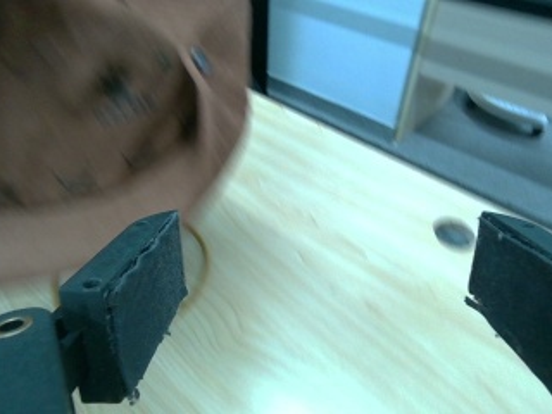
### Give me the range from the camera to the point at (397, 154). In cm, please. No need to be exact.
about 159 centimeters

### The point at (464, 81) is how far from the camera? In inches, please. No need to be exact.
about 52 inches

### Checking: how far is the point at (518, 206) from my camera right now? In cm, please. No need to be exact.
about 137 centimeters

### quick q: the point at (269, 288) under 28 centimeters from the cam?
no

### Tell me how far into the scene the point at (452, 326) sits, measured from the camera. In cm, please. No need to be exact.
about 37 centimeters

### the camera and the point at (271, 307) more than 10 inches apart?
yes

